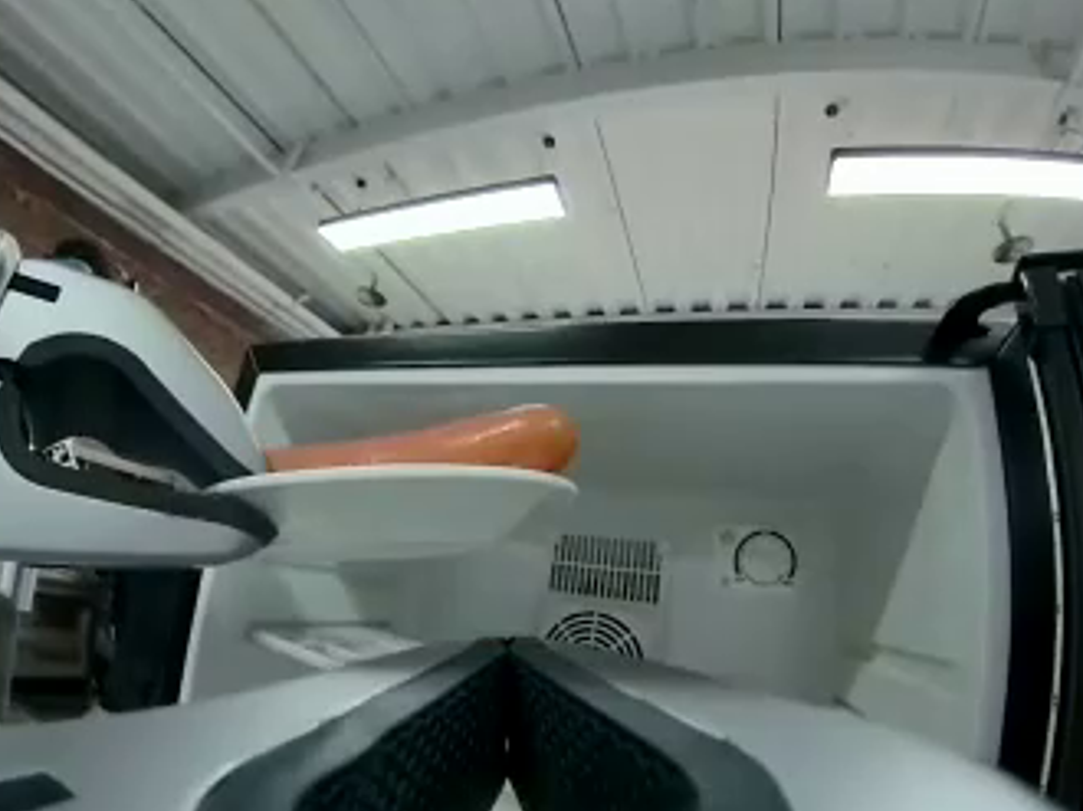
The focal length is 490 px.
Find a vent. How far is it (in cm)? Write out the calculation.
Pixel: (615, 569)
Edge pixels: (553, 565), (661, 574)
Apparent span = √((661 - 553)² + (574 - 565)²) = 108 px
Actual span ≈ 8.7 cm
Depth = focal length × actual span / apparent span = 490 × 8.7 / 108 = 39.5 cm
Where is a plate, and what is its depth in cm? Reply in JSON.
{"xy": [329, 517], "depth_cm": 14.3}
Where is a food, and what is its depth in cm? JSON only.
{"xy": [526, 435], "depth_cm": 14.5}
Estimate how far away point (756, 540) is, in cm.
34.2
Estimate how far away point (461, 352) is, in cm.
24.3
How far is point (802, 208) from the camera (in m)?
2.13
